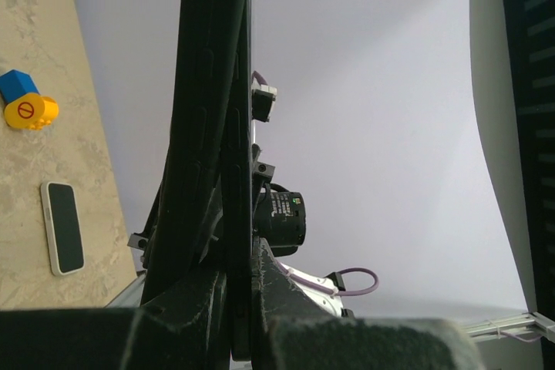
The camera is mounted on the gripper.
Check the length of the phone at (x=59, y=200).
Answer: 15.0 centimetres
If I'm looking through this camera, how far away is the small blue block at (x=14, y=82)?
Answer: 46.6 centimetres
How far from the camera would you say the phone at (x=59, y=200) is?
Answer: 54.2 centimetres
